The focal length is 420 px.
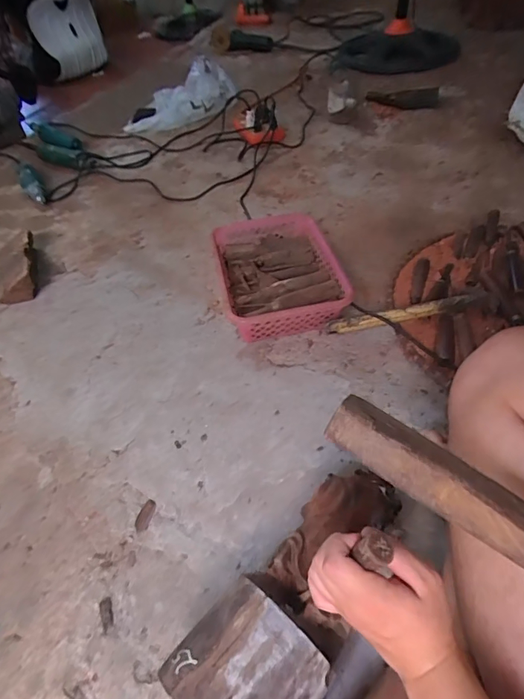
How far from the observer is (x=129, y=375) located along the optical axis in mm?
737

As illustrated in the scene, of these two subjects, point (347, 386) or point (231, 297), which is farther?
point (231, 297)

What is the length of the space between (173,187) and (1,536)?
882 mm

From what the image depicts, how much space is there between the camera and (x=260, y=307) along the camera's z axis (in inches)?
30.14

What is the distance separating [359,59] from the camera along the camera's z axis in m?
1.437

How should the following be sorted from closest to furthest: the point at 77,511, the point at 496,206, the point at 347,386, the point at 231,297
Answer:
the point at 77,511 < the point at 347,386 < the point at 231,297 < the point at 496,206

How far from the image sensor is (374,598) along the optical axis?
1.040 feet

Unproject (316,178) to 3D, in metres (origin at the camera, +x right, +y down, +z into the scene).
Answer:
(0.144, -0.449, 1.102)

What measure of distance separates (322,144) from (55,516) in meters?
1.108

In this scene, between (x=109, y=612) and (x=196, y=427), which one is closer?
(x=109, y=612)

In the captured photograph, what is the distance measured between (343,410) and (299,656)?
0.243 m

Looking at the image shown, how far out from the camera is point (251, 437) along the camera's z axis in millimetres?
641

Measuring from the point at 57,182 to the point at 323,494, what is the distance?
109.6cm

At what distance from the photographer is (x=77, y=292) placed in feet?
2.890

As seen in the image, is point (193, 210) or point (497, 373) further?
point (193, 210)

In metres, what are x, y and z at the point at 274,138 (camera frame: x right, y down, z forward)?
(0.034, -0.583, 1.163)

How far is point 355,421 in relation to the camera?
12.43 inches

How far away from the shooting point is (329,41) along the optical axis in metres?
1.532

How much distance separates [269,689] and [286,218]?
796mm

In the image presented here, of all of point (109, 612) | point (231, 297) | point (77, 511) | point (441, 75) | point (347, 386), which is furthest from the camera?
point (441, 75)

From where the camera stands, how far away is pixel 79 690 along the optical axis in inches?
18.15

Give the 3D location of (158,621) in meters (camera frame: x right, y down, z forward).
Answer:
(-0.124, 0.324, 0.500)

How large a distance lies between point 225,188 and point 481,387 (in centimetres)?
86.7
